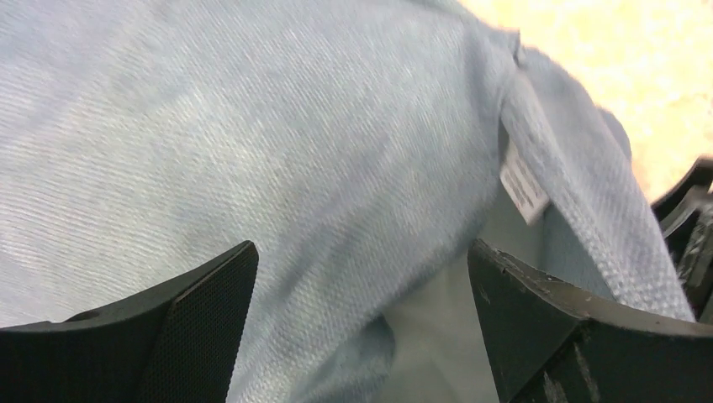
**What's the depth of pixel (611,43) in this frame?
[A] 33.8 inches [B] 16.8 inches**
B

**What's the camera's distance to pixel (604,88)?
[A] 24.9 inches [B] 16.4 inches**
B

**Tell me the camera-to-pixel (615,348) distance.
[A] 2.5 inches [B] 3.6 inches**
A

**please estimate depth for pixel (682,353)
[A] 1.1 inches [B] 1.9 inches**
B

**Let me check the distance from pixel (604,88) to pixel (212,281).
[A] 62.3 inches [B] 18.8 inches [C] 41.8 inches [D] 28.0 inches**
B

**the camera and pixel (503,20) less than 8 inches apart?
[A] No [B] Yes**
A

